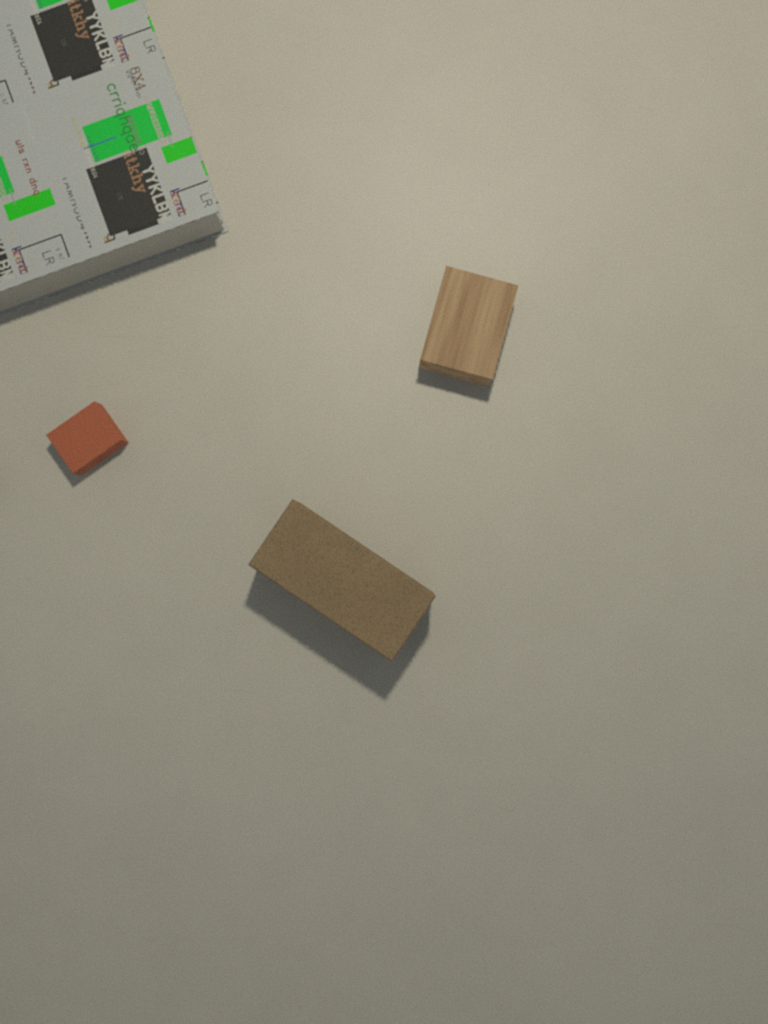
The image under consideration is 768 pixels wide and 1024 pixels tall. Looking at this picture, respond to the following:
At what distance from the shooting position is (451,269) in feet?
1.34

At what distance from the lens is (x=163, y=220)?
0.40 m

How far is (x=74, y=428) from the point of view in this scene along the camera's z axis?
413mm

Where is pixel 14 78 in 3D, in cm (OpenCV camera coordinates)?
(-18.4, -21.6, 40.5)

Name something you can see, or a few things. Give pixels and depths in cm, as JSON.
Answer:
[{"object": "box", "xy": [342, 579], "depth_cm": 38.6}]

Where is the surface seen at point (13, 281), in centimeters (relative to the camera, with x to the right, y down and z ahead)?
(-18.3, -11.4, 40.1)

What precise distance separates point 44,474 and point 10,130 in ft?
0.56

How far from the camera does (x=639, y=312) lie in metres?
0.43

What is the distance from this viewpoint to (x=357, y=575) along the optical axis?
38.6 cm

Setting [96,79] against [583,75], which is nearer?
[96,79]

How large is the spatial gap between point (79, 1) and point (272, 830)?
430 millimetres

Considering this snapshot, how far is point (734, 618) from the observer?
1.382ft

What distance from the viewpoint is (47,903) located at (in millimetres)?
416

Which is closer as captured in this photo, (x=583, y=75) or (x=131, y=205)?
(x=131, y=205)

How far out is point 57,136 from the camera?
1.324 feet

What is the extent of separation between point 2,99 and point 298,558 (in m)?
0.27

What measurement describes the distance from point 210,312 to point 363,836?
0.28m
